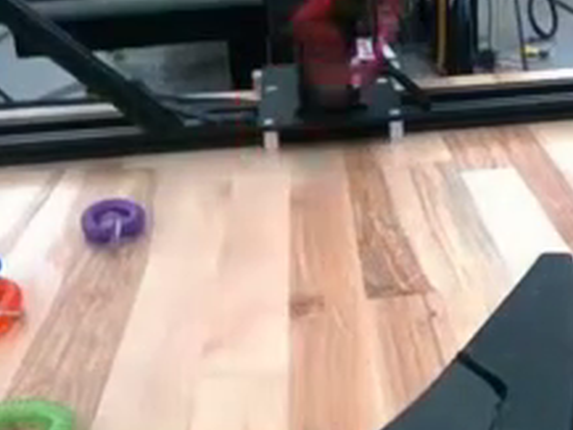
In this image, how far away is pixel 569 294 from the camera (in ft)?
0.285

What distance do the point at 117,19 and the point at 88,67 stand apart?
15.62 inches

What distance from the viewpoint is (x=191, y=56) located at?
1196 mm

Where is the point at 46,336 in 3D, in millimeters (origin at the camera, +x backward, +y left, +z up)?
(-511, 123, -63)

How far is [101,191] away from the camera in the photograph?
0.708 m

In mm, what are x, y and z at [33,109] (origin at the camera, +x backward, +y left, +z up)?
(-879, 230, 102)

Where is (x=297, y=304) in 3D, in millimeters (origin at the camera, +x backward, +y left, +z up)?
(-509, -9, -51)

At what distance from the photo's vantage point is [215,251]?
585 mm

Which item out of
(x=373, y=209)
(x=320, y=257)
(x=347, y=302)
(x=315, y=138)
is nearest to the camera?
(x=347, y=302)

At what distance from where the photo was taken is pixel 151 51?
1163 millimetres

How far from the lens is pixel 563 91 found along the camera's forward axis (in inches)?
31.70

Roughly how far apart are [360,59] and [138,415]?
416 mm

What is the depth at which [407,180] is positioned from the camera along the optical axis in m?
0.662

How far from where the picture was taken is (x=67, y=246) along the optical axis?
0.620 meters

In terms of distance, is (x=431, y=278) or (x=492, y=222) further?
(x=492, y=222)

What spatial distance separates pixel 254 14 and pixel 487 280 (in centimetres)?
71.5

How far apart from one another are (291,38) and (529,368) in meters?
0.690

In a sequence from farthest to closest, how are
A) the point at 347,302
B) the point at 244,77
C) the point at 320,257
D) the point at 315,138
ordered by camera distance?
the point at 244,77 > the point at 315,138 > the point at 320,257 > the point at 347,302

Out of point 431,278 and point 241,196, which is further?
point 241,196

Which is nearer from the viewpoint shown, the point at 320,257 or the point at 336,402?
the point at 336,402

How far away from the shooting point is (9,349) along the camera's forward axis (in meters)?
0.504

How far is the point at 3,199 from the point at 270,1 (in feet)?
0.821

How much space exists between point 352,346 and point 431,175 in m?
0.244
